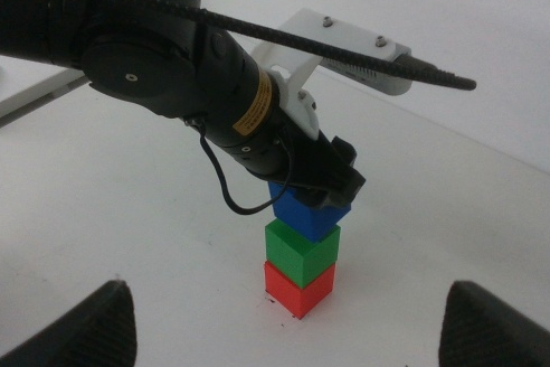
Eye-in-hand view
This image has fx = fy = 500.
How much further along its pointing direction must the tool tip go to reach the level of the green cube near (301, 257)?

about 29.0 cm

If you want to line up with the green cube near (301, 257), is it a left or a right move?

right

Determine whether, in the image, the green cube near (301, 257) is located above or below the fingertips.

above

